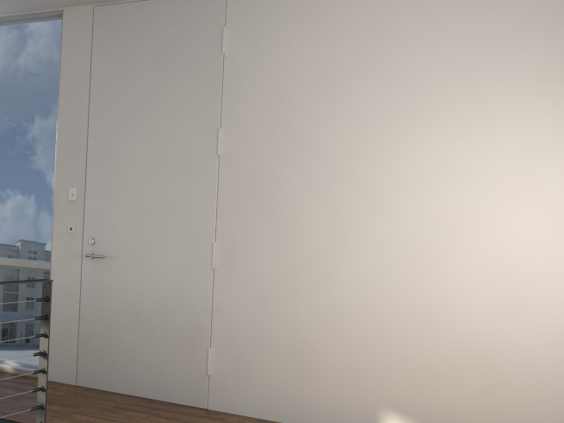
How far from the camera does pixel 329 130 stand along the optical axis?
3718 millimetres

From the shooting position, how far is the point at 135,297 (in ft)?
13.8

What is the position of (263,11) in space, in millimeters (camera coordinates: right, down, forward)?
(-92, -1017, 3899)

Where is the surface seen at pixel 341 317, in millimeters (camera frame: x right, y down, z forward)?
(285, 508, 3659)

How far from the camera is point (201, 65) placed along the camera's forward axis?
159 inches

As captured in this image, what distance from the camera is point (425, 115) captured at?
351 cm

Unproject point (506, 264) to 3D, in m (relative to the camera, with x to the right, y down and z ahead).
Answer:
(0.97, 0.23, 3.33)

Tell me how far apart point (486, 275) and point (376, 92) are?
0.99 meters

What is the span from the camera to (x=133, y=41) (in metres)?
4.26

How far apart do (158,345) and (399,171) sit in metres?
1.62

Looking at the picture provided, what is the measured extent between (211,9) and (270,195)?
3.45ft

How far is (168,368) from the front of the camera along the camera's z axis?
161 inches

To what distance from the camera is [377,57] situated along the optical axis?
3621mm

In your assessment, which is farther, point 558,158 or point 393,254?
point 393,254

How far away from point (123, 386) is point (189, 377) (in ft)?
1.46

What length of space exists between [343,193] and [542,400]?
127 cm

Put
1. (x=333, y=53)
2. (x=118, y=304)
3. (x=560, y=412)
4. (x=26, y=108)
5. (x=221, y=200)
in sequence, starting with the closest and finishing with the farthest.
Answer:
(x=560, y=412) < (x=333, y=53) < (x=221, y=200) < (x=118, y=304) < (x=26, y=108)

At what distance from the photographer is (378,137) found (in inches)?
142

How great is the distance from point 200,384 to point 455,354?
136cm

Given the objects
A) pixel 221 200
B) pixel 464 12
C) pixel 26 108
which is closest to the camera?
pixel 464 12

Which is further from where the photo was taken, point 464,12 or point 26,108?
point 26,108

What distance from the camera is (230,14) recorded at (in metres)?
3.99

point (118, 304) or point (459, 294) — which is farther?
point (118, 304)
